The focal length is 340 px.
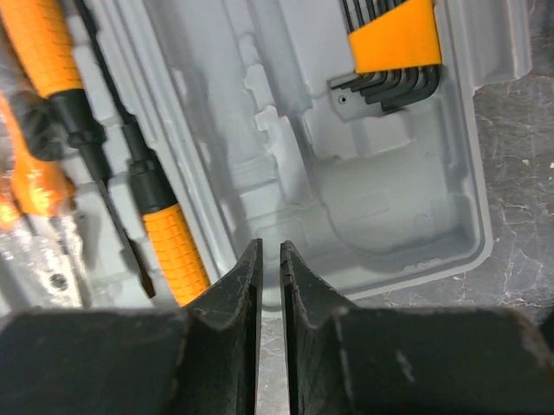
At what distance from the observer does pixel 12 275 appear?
0.176 meters

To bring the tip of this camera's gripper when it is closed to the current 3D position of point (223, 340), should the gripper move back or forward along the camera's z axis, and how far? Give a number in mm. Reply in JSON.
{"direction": "back", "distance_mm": 104}

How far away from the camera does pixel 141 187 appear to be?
0.159m

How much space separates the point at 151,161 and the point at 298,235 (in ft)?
0.260

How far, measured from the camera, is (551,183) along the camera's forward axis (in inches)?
6.72

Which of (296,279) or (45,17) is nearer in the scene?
(296,279)

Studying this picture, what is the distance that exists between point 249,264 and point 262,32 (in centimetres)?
10.5

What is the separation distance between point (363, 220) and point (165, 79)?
0.385 ft

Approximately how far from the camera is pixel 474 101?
6.39 inches

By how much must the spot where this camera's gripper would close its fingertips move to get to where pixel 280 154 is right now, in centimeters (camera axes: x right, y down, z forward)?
(0.5, -4.3, 0.7)

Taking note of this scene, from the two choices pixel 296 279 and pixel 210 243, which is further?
pixel 210 243

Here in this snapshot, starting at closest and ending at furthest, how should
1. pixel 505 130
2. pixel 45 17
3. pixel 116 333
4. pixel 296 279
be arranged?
pixel 116 333
pixel 296 279
pixel 45 17
pixel 505 130

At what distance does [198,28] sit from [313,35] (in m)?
0.055

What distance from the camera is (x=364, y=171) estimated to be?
0.173 m

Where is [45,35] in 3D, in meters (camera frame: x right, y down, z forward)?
(-0.098, -0.074, 0.143)

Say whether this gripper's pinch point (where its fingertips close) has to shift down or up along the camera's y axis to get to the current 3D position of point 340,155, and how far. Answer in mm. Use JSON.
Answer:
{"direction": "up", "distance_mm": 42}

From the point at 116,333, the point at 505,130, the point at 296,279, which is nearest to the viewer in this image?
the point at 116,333

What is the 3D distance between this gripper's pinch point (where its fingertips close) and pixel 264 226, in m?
0.022

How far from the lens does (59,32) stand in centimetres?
14.5

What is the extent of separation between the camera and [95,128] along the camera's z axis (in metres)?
0.157

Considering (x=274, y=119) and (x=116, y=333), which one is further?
(x=274, y=119)

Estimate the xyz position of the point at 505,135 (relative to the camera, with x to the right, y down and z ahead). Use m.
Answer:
(0.113, -0.036, 0.166)

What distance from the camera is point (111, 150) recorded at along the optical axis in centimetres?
16.1

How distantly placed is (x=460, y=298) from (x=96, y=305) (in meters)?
0.202

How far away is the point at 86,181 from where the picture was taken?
16.5 centimetres

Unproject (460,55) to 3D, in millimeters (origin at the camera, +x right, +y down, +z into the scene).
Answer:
(80, -66, 145)

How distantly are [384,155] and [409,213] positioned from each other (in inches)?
1.37
